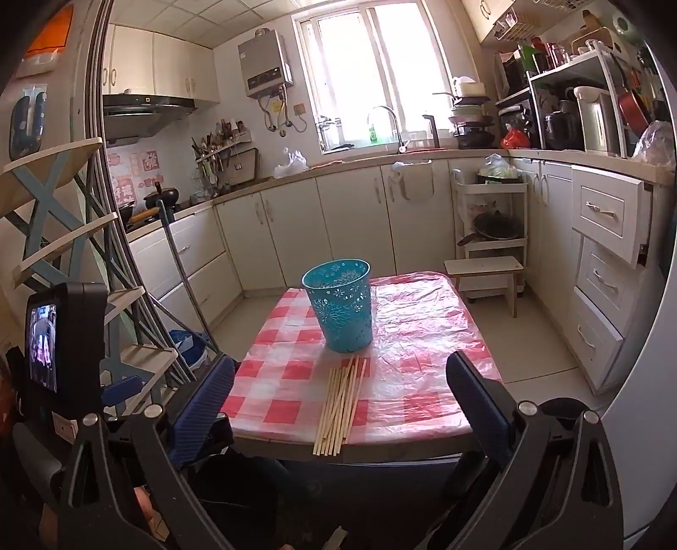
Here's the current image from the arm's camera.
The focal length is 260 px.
est. length of the tall teal plastic basket:
8 inches
width across the tall teal plastic basket:
4 inches
the white stool depth estimate:
42 inches
the white stool at x=497, y=264 ↔ the tall teal plastic basket at x=342, y=316 distance:
37 inches
the tall teal plastic basket distance from viewpoint:
19 inches
